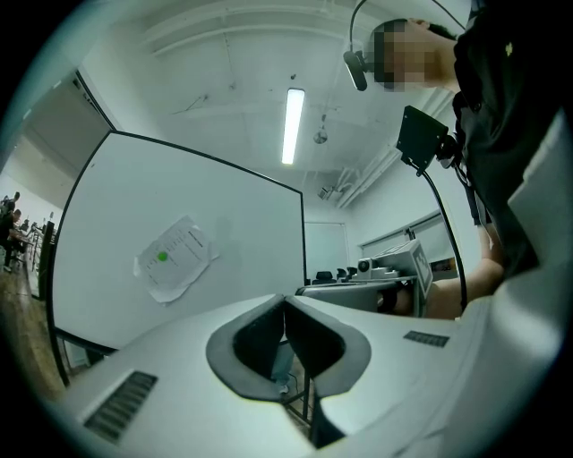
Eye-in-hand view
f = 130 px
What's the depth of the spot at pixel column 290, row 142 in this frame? Maybe 1.68m.
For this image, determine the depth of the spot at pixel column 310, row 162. Maybe 2.77m.
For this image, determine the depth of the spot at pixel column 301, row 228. The camera is 0.79m from the spot at pixel column 301, row 228.
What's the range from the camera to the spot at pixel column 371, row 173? Looks like 2.19m.
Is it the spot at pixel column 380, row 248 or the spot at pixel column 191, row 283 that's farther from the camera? The more distant is the spot at pixel column 380, row 248.
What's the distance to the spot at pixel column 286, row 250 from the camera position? I'd say 0.68m.
